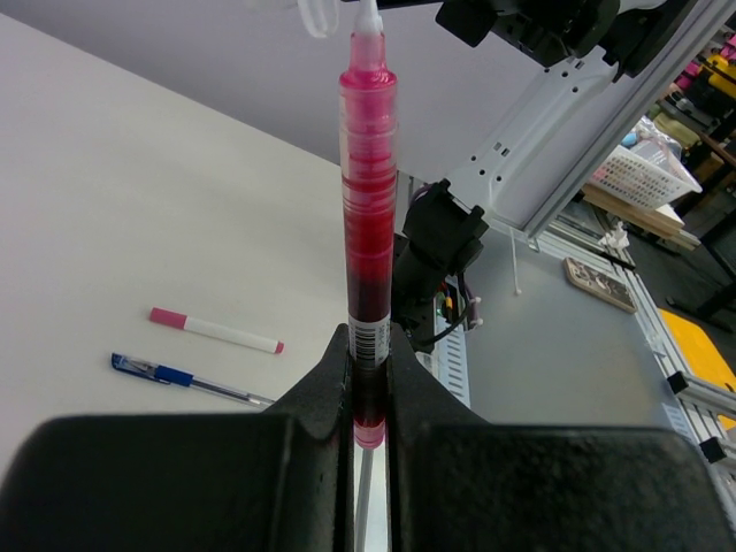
| estimated 3D distance, point <477, 50> to point <265, 268> (mm) | 463 |
| shallower of point <340, 372> and point <150, 294> | point <340, 372> |
| point <150, 294> → point <711, 184> length (mm) | 4567 |
| closer one (point <265, 268>, point <641, 215>) | point <265, 268> |
| range to point <477, 50> (mm) | 673 |
| depth at point <104, 205> (mm) | 471 |
